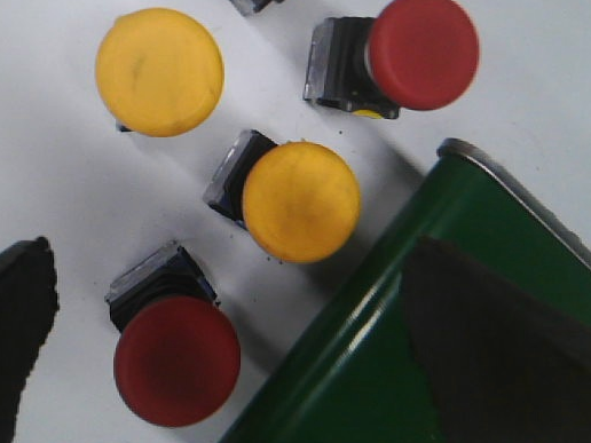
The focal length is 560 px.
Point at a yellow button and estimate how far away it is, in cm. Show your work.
Location: (158, 58)
Endpoints: (159, 8), (159, 135)
Size in pixels = 135 - 8 = 127 px
Real size: about 3.8 cm
Distance = focal length * real size / size in pixels = 560 * 3.8 / 127 = 16.8 cm
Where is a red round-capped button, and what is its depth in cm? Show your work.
Location: (423, 39)
Endpoints: (368, 50), (478, 50)
Size in pixels = 478 - 368 = 110 px
Real size: about 3.7 cm
Distance = focal length * real size / size in pixels = 560 * 3.7 / 110 = 18.8 cm
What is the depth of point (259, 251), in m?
0.248
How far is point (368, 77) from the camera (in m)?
0.195
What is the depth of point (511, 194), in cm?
19.3
